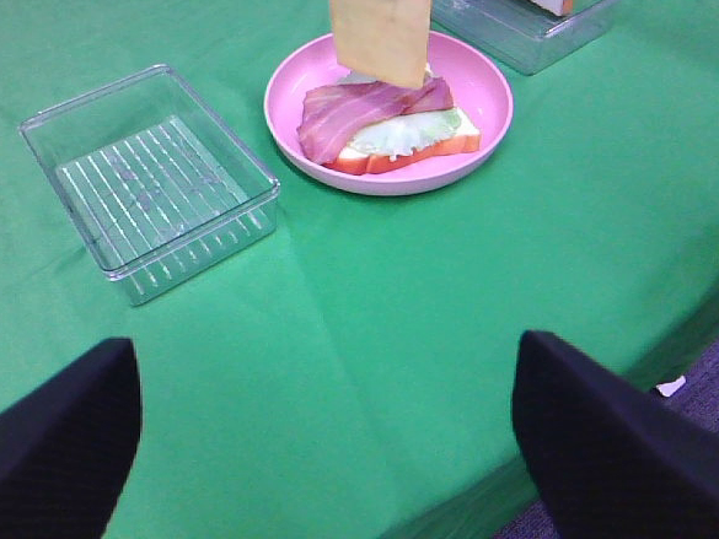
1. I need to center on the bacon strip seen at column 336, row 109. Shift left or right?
right
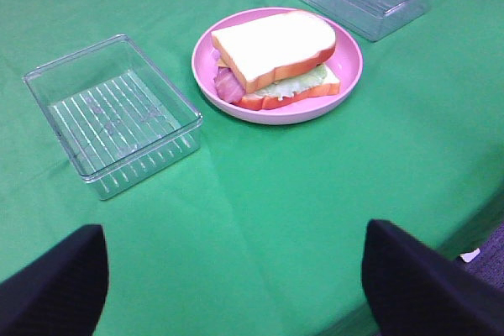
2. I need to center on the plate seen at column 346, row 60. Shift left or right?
right
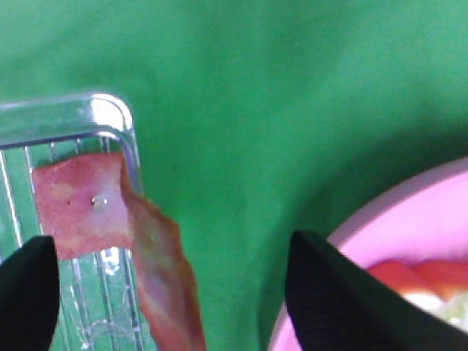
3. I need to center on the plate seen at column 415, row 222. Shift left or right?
right
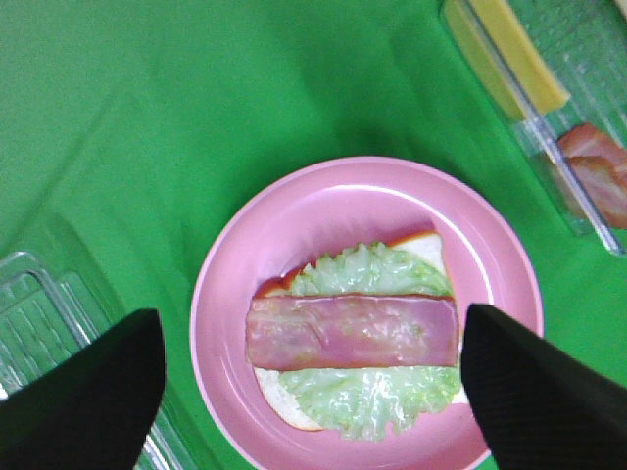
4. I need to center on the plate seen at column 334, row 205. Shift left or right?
right
